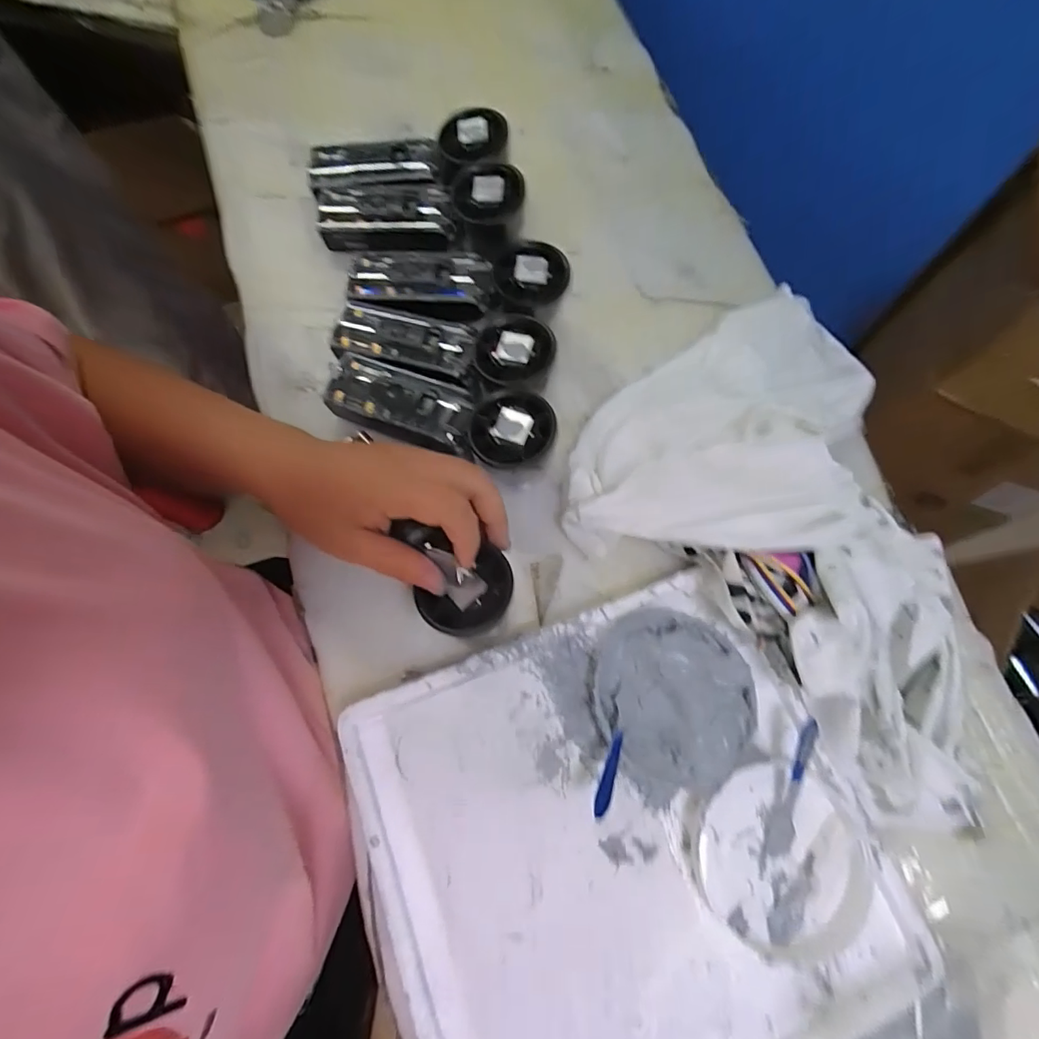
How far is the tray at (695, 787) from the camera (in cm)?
30.2
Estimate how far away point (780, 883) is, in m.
0.288
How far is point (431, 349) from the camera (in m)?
0.369
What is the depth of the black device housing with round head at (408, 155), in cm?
42.9
